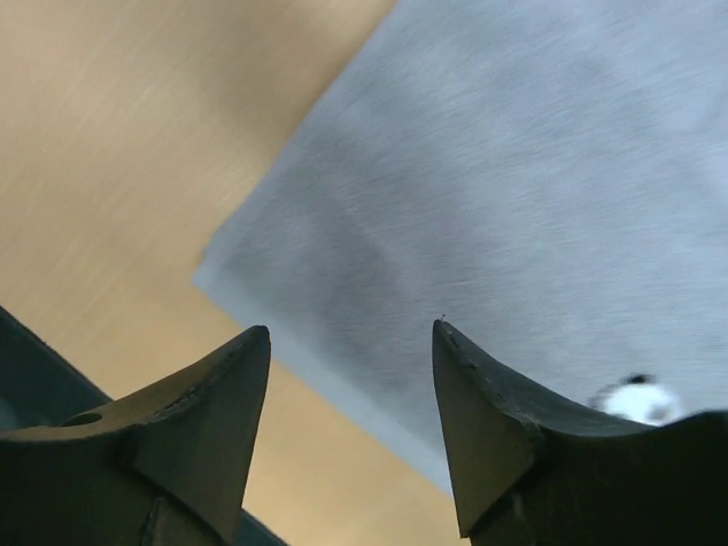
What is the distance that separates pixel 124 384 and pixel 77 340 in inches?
1.05

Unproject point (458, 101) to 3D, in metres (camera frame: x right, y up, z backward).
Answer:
(0.034, 0.060, -0.157)

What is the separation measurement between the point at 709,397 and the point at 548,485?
0.568ft

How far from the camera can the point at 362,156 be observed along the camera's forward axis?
6.42 inches

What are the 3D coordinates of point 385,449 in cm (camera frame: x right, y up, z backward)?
(1.0, -7.8, -19.7)

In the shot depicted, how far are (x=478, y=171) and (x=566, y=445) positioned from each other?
0.414 ft

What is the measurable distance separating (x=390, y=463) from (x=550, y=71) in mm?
169

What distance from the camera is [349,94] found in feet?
0.520

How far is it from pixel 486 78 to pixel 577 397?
0.431ft

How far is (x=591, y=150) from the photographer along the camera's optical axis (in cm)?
15.8

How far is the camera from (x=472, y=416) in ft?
0.317

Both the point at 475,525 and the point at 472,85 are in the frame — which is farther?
the point at 472,85

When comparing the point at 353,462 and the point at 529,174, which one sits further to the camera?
the point at 353,462

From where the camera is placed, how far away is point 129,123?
16.3cm

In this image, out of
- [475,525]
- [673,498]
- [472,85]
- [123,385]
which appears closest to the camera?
[673,498]

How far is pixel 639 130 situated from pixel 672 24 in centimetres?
3.4

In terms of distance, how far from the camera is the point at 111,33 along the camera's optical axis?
0.510 feet

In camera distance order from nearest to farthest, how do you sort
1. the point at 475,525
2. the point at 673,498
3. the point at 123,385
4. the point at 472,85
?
the point at 673,498 → the point at 475,525 → the point at 472,85 → the point at 123,385

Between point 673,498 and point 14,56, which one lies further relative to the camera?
point 14,56

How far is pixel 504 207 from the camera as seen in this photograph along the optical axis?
0.165 meters

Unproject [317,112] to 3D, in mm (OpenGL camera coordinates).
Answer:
(-16, 57, -160)

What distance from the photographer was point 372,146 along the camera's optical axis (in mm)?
162

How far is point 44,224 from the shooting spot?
17.4cm
